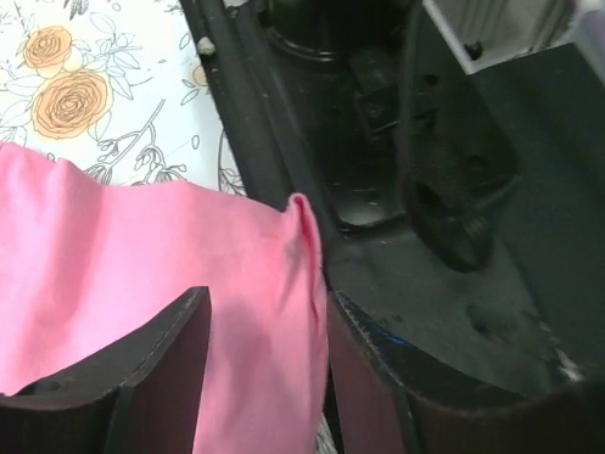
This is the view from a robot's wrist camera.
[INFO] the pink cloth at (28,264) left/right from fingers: left: 96 mm
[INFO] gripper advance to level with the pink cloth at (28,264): 32 mm
